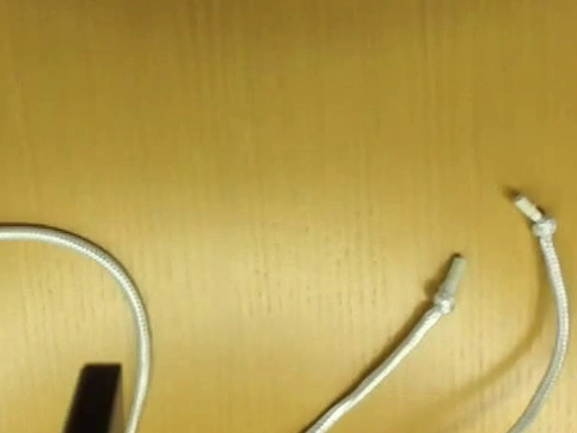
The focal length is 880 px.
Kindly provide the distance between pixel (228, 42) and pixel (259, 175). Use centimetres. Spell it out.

six centimetres

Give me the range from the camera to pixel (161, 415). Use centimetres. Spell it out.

forty-three centimetres

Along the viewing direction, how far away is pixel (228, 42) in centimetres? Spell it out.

forty-one centimetres

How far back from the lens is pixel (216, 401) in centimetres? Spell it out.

forty-three centimetres

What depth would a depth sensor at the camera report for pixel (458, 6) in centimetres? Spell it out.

forty-two centimetres

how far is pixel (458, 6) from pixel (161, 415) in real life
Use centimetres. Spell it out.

twenty-four centimetres

